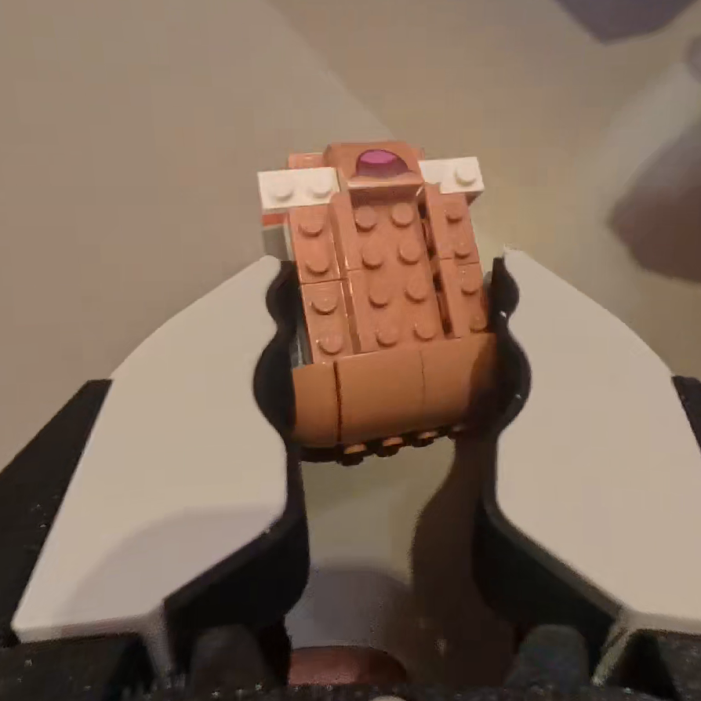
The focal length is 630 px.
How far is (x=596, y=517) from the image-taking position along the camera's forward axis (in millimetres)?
72

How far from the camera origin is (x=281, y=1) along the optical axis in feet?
0.52

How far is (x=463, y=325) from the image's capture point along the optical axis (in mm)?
124

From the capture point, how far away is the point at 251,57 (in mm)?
157

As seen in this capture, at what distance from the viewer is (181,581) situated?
0.225ft

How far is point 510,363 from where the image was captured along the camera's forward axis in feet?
0.32

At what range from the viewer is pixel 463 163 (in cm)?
13.4

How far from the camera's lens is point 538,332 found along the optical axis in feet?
0.33

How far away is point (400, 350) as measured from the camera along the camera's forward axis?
0.12 metres
